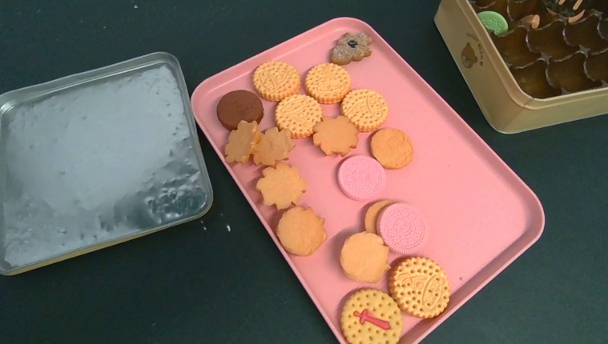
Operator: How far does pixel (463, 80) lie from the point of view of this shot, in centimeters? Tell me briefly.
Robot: Pixel (463, 80) lies at roughly 37.7 centimeters from the camera.
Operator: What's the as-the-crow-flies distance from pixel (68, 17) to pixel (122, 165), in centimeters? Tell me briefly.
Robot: The straight-line distance between pixel (68, 17) and pixel (122, 165) is 21.8 centimeters.
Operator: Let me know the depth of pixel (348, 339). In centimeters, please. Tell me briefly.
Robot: Pixel (348, 339) sits 26.1 centimeters from the camera.
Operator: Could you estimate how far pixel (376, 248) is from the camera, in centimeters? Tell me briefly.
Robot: Along the camera's viewing axis, pixel (376, 248) is 28.2 centimeters out.
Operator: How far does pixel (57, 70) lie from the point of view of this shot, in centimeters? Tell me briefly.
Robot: Pixel (57, 70) appears at a camera distance of 37.5 centimeters.
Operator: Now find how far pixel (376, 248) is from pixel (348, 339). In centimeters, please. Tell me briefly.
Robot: Pixel (348, 339) and pixel (376, 248) sit about 7.2 centimeters from each other.
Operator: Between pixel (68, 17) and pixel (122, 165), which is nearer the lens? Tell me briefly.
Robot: In the comparison between pixel (122, 165) and pixel (68, 17), the closer to the camera is pixel (122, 165).
